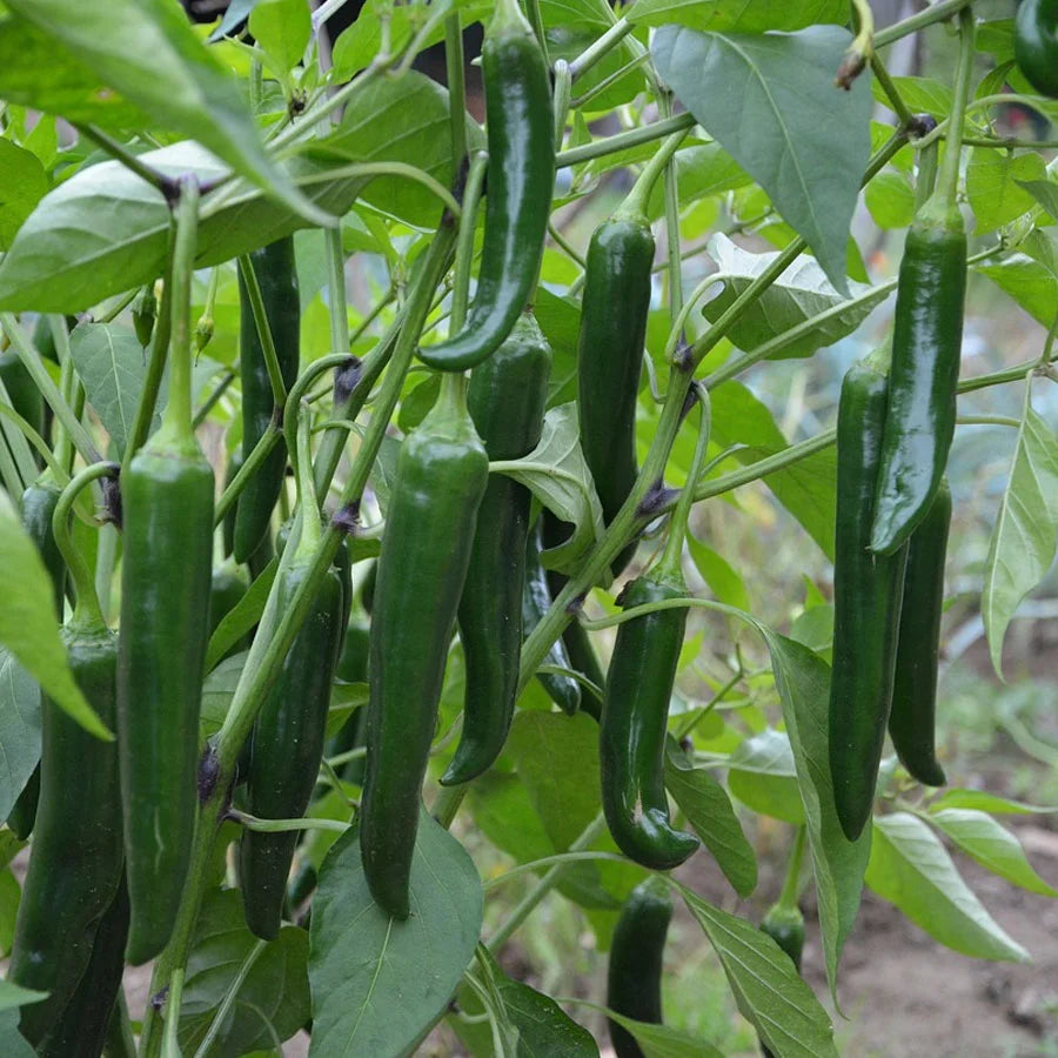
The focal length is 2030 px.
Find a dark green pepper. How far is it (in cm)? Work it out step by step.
Location: (416, 634)
Opposite edges: (379, 902), (454, 375)
Size in pixels = √((454 − 379)² + (902 − 375)²) = 532 px
True size ≈ 13.5 cm
Depth = focal length × true size ÷ size in pixels = 2030 × 13.5 ÷ 532 = 51.5 cm
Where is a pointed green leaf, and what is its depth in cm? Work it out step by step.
Location: (781, 121)
Opposite edges: (670, 25), (846, 293)
Size in pixels = √((846 − 670)² + (293 − 25)²) = 321 px
True size ≈ 8.1 cm
Depth = focal length × true size ÷ size in pixels = 2030 × 8.1 ÷ 321 = 51.2 cm
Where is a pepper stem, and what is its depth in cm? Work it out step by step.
Location: (182, 314)
Opposite edges: (178, 441), (189, 175)
Size in pixels = √((189 − 178)² + (441 − 175)²) = 266 px
True size ≈ 6.2 cm
Depth = focal length × true size ÷ size in pixels = 2030 × 6.2 ÷ 266 = 47.3 cm
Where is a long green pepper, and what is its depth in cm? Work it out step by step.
Location: (165, 633)
Opposite edges: (141, 962), (188, 180)
Size in pixels = √((188 − 141)² + (962 − 180)²) = 783 px
True size ≈ 18.7 cm
Depth = focal length × true size ÷ size in pixels = 2030 × 18.7 ÷ 783 = 48.5 cm
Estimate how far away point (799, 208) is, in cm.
50.0
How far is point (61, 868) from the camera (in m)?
0.567
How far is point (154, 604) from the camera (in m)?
0.482
